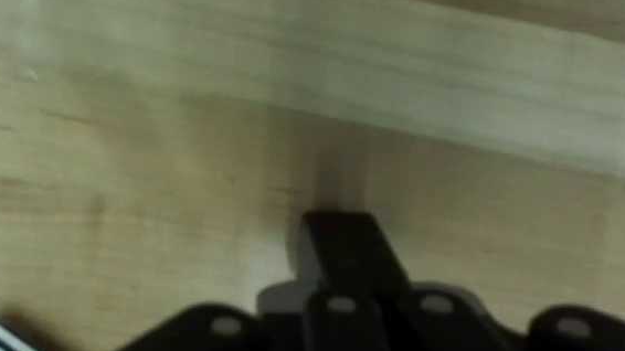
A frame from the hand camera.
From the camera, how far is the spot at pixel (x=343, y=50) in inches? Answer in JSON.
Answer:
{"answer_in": 6.6}
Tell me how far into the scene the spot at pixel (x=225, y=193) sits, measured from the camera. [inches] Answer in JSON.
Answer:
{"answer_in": 6.8}
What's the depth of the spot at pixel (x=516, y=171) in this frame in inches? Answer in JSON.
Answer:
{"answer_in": 7.0}
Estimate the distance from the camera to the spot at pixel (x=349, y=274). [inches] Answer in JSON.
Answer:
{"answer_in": 5.5}
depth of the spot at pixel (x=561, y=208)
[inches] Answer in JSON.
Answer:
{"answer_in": 7.2}
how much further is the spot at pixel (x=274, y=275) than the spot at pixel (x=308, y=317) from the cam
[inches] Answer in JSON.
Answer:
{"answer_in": 2.1}
